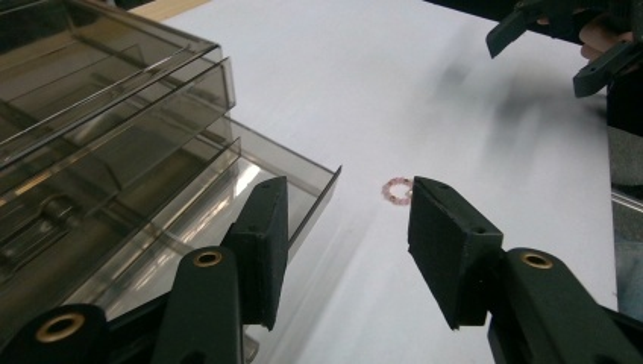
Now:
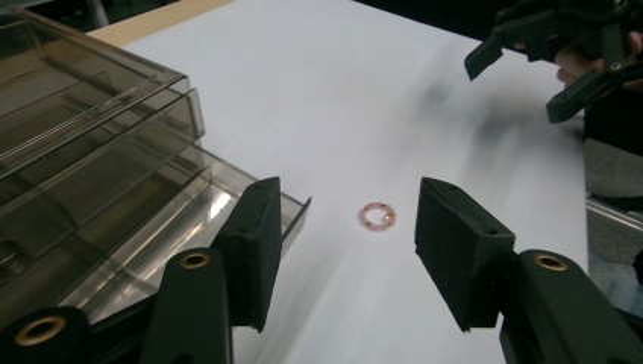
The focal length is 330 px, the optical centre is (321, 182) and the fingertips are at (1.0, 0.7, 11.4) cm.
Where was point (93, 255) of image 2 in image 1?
[135, 219]
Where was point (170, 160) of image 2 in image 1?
[201, 131]
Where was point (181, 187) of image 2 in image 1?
[207, 162]
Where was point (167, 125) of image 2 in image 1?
[199, 95]
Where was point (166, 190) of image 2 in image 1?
[196, 162]
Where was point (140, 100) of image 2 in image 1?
[170, 71]
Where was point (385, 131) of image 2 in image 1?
[406, 109]
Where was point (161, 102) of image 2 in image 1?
[193, 72]
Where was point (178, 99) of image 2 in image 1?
[211, 68]
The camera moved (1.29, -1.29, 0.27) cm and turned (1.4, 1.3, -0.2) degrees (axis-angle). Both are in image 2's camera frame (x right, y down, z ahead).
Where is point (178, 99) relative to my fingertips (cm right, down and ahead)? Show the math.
Same point in image 1: (211, 68)
Lens distortion: small
Without the rotation = (211, 68) rotated by (-1.4, -1.3, 0.2) degrees = (204, 76)
Disparity in x = 204 − 178 = 26 px
Pixels from centre = 204 − 321 = -117 px
Depth = (focal length × move right − pixels from centre × move ahead) ÷ disparity = (330 × 1.29 − (-117) × 0.27) ÷ 26 = (425.7 − (-31.59)) ÷ 26 = 457.29 ÷ 26 = 17.6 cm
Right of the camera = (x − centre x) × depth ÷ focal length = (178 − 321) × 17.6 ÷ 330 = -7.6 cm
Down from the camera = (y − centre y) × depth ÷ focal length = (99 − 182) × 17.6 ÷ 330 = -4.4 cm
Offset = (right, down, depth) − fingertips = (-7.6, -4.4, 17.6) − (1.0, 0.7, 11.4) = (-8.6, -5.1, 6.2) cm
Between the fingers? no
